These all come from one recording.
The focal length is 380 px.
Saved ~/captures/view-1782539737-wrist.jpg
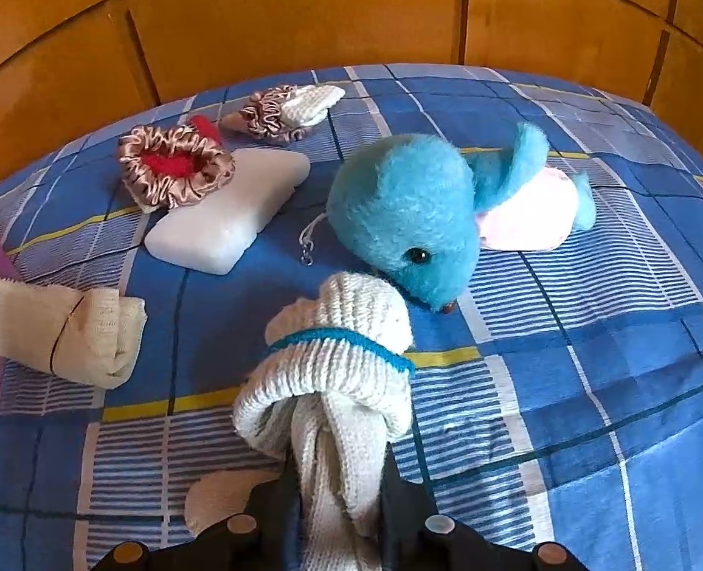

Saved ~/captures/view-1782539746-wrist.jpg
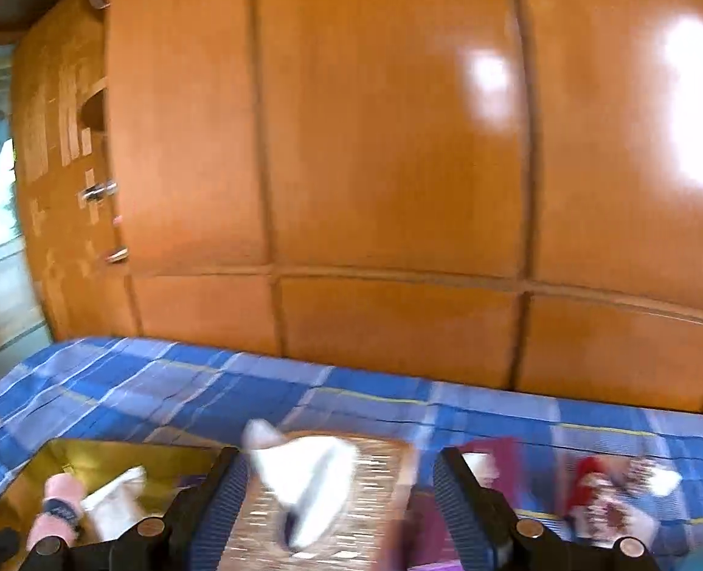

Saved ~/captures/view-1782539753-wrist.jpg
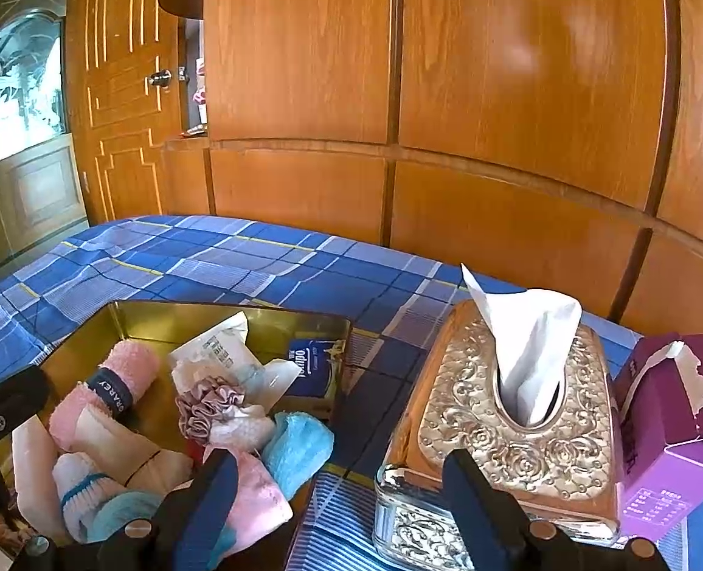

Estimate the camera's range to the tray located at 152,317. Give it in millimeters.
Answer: 356 mm.
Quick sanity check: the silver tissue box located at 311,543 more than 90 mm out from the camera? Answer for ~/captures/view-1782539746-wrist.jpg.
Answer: Yep.
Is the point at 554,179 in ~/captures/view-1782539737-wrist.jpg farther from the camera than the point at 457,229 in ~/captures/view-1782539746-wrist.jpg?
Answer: Nope.
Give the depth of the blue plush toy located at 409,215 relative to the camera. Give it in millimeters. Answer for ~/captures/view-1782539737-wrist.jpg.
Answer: 126 mm.
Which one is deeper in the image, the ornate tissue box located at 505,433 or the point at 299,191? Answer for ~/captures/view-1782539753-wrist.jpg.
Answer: The point at 299,191.
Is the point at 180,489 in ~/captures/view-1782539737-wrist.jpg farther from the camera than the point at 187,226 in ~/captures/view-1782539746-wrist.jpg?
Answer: Nope.
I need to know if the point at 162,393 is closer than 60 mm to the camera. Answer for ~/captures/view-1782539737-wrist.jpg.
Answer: Nope.
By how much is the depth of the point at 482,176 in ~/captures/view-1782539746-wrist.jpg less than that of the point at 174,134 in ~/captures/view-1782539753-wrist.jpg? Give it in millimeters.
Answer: 755 mm.
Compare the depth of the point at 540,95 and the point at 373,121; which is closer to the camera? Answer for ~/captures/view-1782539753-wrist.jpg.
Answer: The point at 540,95.
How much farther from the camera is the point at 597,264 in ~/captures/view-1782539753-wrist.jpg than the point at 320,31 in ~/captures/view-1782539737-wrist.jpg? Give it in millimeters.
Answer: 84 mm.
